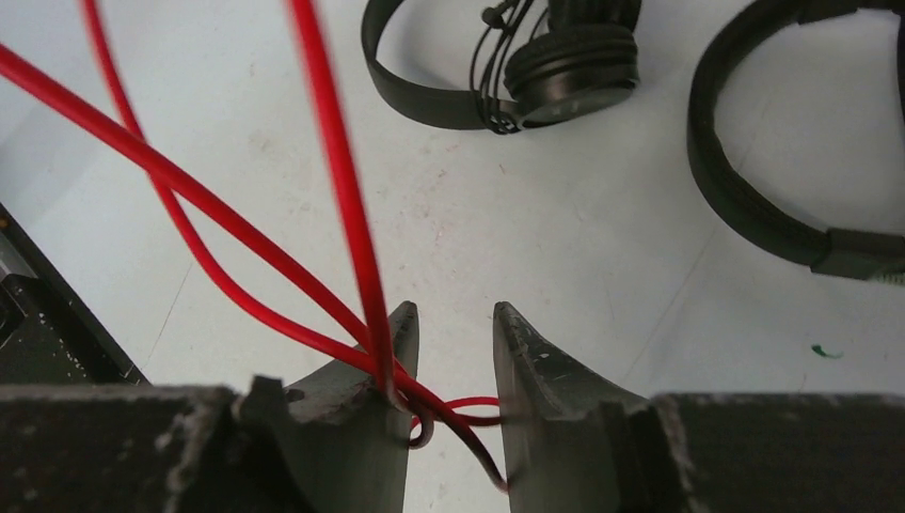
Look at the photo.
1. If something struck the black headband located at x=862, y=255 on its right as seen in the photo, would the black headband located at x=862, y=255 move toward the middle or the edge of the frame?
The middle.
2. Suppose the black headband located at x=862, y=255 stays put and the black headphones located at x=570, y=75 is blown away from it. Would the black headphones located at x=570, y=75 drift to the right in the photo?
No.
3. If a waterline drawn on the image rose steadily from its bottom edge, which of the black headphones located at x=570, y=75 or the black headband located at x=862, y=255 would it reach first?
The black headband.
